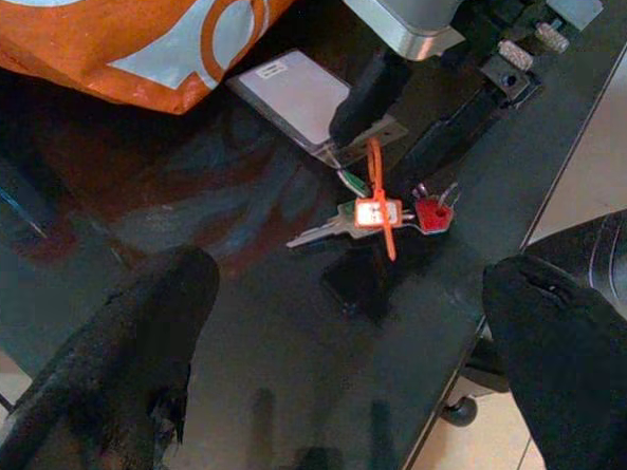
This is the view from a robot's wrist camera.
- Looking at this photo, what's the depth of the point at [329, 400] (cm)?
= 18.8
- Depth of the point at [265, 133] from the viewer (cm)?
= 24.9
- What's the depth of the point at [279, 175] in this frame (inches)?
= 9.3
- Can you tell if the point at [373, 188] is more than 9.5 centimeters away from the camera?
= Yes.
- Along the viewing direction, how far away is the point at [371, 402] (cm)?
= 19.1
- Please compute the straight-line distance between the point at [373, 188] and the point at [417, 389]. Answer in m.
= 0.099
